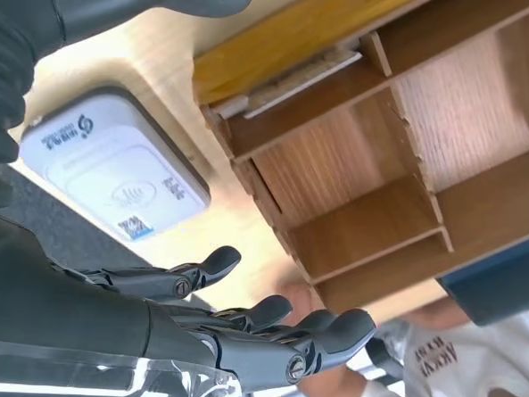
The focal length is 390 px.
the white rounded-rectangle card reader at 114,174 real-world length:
12.8 cm
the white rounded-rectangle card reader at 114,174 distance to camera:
28.7 cm
